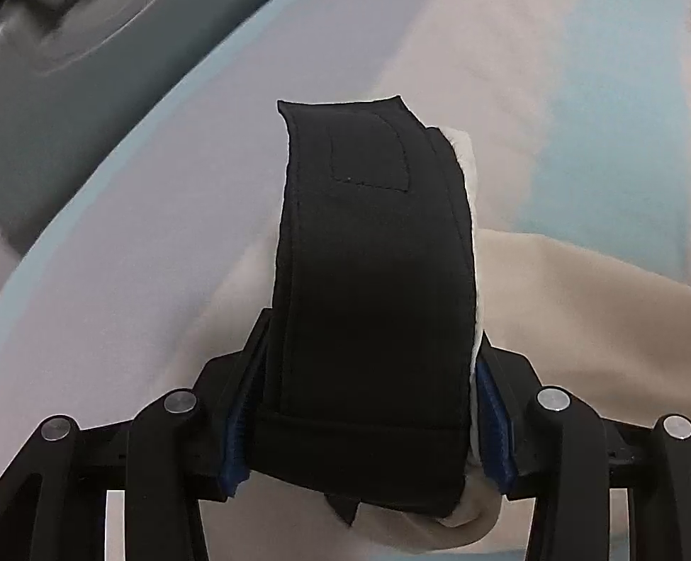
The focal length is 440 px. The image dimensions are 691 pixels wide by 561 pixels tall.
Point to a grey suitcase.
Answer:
(86, 35)

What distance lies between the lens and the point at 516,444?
7.3 centimetres

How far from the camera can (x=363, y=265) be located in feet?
0.312

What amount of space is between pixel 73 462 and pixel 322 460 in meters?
0.052

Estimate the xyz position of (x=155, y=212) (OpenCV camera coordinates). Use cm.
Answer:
(-15.4, -5.0, 32.8)

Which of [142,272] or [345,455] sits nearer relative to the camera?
[345,455]

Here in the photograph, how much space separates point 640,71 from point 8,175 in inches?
26.99

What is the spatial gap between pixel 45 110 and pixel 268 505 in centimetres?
42.3

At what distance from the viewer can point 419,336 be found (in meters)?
0.094

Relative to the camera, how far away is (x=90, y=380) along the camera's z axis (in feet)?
0.924

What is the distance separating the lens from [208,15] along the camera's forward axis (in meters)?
0.452

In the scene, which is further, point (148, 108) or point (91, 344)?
point (148, 108)

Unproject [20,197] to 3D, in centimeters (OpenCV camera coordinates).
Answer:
(-36.6, -7.6, 38.5)

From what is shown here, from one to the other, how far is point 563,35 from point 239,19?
405 millimetres

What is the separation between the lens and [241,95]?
358mm

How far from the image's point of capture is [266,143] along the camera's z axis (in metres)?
0.333

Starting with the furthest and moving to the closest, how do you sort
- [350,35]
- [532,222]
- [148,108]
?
[148,108] → [350,35] → [532,222]

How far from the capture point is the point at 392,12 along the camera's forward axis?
39.1 centimetres
